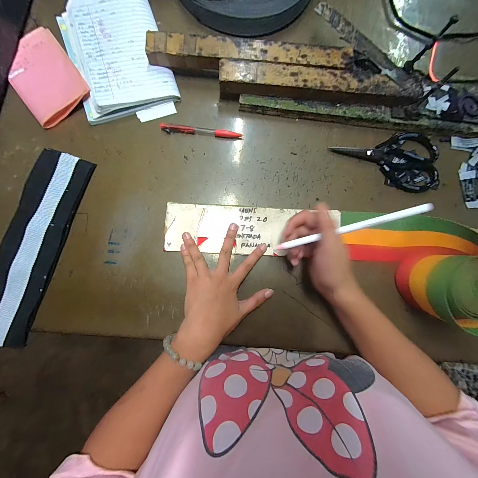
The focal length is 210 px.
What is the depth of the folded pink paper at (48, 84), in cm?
33.2
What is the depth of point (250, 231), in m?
0.323
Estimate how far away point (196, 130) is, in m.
0.340
